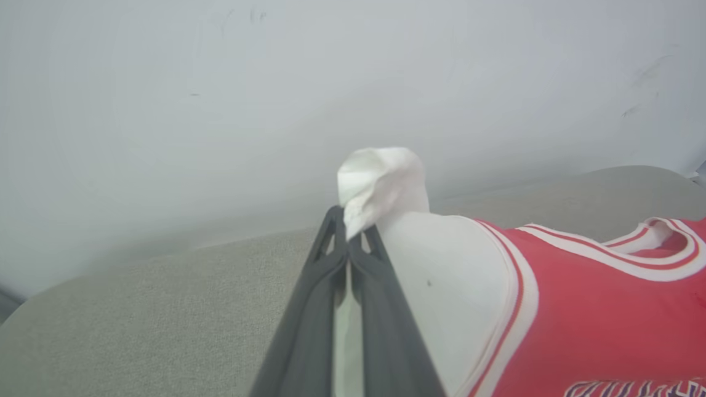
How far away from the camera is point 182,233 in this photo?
1.913 ft

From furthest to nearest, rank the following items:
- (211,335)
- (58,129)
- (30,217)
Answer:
(30,217)
(58,129)
(211,335)

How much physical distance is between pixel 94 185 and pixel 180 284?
25.9cm

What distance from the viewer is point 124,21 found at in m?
0.344

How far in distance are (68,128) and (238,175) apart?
235mm

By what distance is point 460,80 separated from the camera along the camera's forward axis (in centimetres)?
45.7

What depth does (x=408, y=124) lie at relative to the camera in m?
0.495

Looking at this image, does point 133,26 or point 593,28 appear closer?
point 133,26

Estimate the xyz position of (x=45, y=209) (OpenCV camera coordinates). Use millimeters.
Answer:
(-517, 19, 504)

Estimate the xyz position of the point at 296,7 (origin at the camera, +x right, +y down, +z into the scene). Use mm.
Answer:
(-69, -232, 361)

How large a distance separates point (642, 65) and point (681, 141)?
0.303m

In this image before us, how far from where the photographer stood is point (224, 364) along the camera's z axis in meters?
0.311

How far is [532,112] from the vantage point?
51.7cm

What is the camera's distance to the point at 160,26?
13.89 inches

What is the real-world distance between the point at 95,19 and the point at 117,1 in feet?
0.118

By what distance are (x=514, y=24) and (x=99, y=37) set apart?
0.536 m

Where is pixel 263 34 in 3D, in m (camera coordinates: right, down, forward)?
(-0.113, -0.205, 0.376)

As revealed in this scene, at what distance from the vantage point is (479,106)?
493 mm

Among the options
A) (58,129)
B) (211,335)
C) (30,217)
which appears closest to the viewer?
(211,335)

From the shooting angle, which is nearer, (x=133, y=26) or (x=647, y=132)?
(x=133, y=26)

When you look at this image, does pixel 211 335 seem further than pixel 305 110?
No

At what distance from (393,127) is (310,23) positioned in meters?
0.199

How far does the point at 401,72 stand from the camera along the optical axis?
0.434 m
